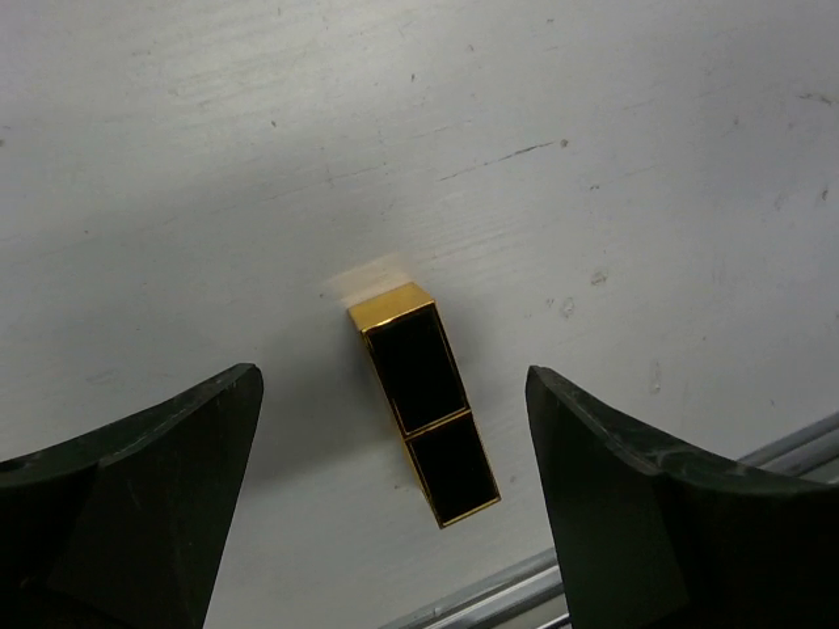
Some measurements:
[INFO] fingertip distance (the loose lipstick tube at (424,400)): 12 mm
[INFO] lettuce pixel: not in frame
